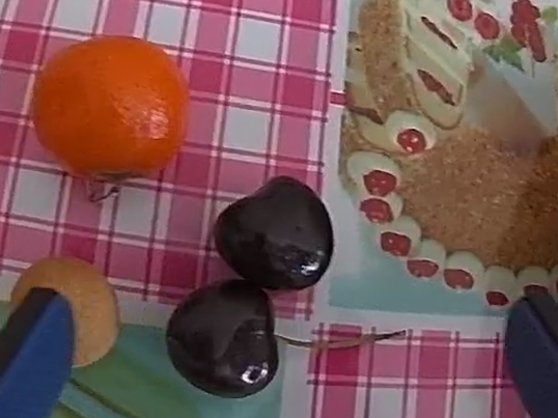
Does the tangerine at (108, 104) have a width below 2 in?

Yep.

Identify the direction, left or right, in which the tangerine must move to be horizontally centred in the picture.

right

